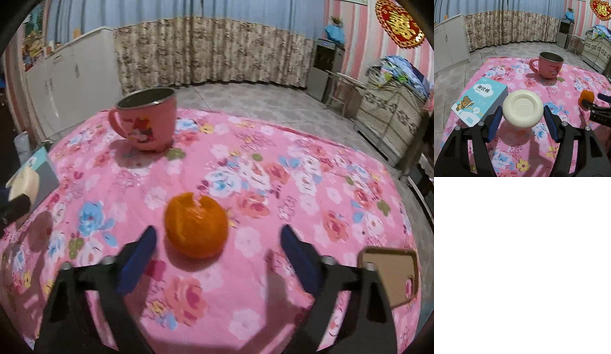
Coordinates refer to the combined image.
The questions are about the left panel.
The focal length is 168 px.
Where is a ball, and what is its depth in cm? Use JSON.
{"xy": [196, 228], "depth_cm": 9.9}
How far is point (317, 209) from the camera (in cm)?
15.4
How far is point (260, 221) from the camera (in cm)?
14.5
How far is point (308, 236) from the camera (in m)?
0.133
